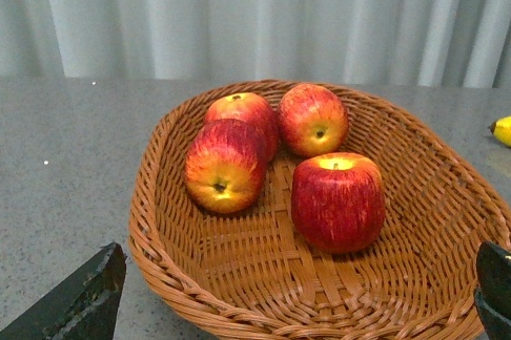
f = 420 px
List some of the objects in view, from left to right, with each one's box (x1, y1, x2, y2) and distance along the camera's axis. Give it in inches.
- red apple: [184, 119, 267, 213], 12.2 in
- red apple: [205, 92, 280, 162], 14.7 in
- red apple: [277, 83, 349, 157], 14.8 in
- red apple: [291, 152, 386, 253], 10.5 in

